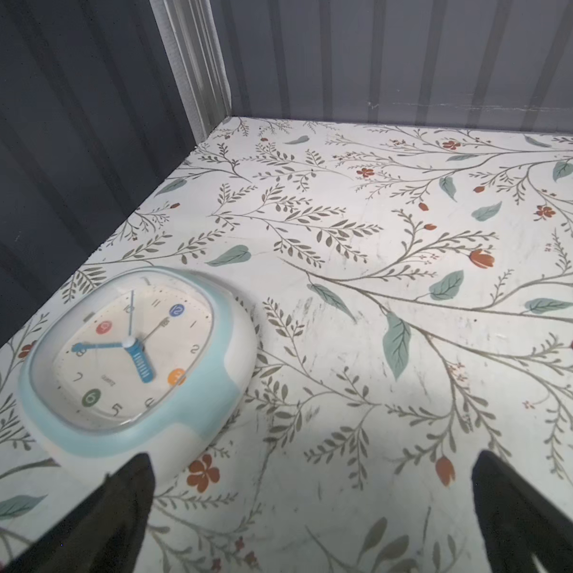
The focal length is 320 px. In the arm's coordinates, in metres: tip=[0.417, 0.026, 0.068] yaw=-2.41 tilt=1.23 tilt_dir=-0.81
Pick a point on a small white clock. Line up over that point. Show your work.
Small white clock: at (135, 376)
Spot straight below the gripper: (320, 514)
Offset right in the image ≈ -0.082 m
Offset up in the image ≈ 0.047 m
Image right, in the arm's axes = (cos(yaw), sin(yaw)) = (cos(-2.41), sin(-2.41)) = (-0.744, -0.668)
Image up, in the arm's axes = (-sin(yaw), cos(yaw)) = (0.668, -0.744)
Move = offset right × image right + offset up × image up = -0.082 × (-0.744, -0.668) + 0.047 × (0.668, -0.744) = (0.092, 0.020) m
New position = tip + move = (0.417, 0.026) + (0.092, 0.020) = (0.509, 0.046) m
Distance to move = √(0.092² + 0.020²) = 0.094 m
Lined up before the move (within 0.02 m)? 0.094 ≥ 0.02, so no
